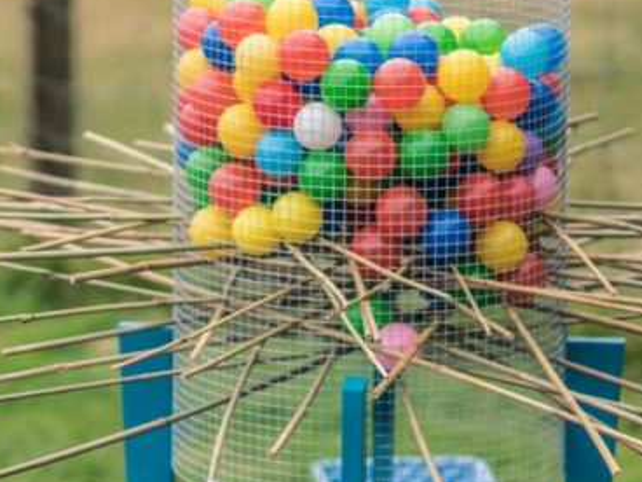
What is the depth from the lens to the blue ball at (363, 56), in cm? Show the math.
Edge pixels: (338, 46), (385, 59)
Actual span parallel to the image plane ≈ 8.9 cm
Span in the image = √((385 − 338)² + (59 − 46)²) = 49 px
Focal length ≈ 1960 px
Distance from the camera = focal length × actual span / span in the image = 1960 × 8.9 / 49 = 356.0 cm
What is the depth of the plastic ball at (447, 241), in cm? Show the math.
Edge pixels: (447, 209), (447, 267)
Actual span parallel to the image plane ≈ 10.7 cm
Span in the image = 267 − 209 = 58 px
Distance from the camera = focal length × actual span / span in the image = 1960 × 10.7 / 58 = 361.6 cm
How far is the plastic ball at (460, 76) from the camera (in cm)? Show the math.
Edge pixels: (436, 76), (490, 76)
Actual span parallel to the image plane ≈ 9.9 cm
Span in the image = 490 − 436 = 54 px
Distance from the camera = focal length × actual span / span in the image = 1960 × 9.9 / 54 = 359.3 cm
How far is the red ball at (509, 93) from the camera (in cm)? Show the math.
Edge pixels: (506, 66), (506, 121)
Actual span parallel to the image plane ≈ 10.2 cm
Span in the image = 121 − 66 = 55 px
Distance from the camera = focal length × actual span / span in the image = 1960 × 10.2 / 55 = 363.5 cm
